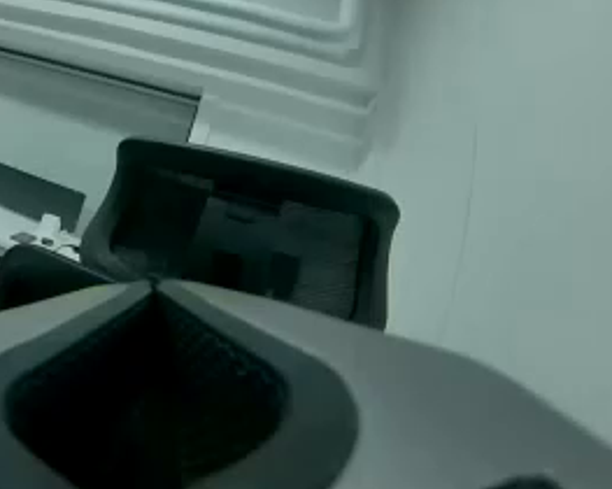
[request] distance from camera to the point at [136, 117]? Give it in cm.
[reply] 188.3 cm.
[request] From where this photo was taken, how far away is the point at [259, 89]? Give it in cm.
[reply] 190.7 cm.
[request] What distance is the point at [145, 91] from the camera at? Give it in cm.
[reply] 187.1 cm.
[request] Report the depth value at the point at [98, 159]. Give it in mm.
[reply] 1861 mm.
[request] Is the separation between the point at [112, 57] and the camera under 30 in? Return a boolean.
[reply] False
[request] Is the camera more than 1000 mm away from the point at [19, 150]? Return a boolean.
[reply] True
